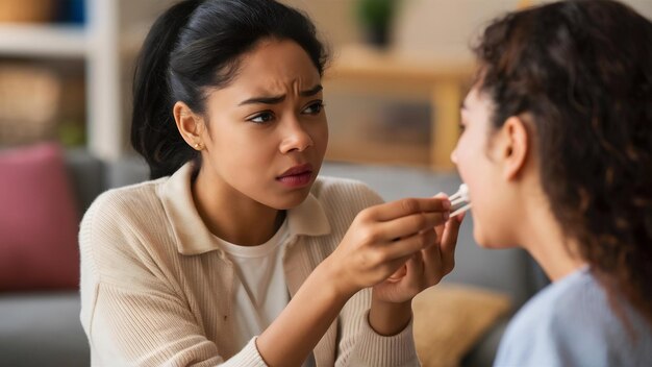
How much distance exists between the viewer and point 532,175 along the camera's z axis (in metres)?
1.20

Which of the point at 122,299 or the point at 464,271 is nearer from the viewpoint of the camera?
the point at 122,299

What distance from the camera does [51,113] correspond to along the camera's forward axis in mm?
4090

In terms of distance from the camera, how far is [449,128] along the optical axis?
4.63 m

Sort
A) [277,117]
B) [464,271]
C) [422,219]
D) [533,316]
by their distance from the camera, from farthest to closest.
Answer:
[464,271]
[277,117]
[422,219]
[533,316]

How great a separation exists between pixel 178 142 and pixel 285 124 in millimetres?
295

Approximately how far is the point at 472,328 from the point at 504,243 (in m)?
1.54

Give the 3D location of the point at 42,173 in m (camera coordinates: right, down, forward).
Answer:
(-0.90, -0.03, 3.23)

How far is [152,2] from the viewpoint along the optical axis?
4.23 m

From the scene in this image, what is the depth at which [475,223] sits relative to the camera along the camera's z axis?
1279 mm

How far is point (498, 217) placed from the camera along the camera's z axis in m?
1.25

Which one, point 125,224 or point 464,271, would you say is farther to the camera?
point 464,271

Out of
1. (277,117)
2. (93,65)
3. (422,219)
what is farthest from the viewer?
(93,65)

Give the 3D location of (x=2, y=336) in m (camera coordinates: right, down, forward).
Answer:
(-0.92, 0.43, 2.88)

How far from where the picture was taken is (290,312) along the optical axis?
1.45 meters

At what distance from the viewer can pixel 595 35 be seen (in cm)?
115

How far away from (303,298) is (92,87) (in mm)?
2897

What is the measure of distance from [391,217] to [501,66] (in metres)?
0.26

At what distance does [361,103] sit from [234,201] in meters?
3.86

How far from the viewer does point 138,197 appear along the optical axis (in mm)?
1708

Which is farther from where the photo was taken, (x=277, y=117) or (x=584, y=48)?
(x=277, y=117)

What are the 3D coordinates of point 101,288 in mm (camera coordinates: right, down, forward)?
(-354, 165, 1601)

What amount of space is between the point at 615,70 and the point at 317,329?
57cm
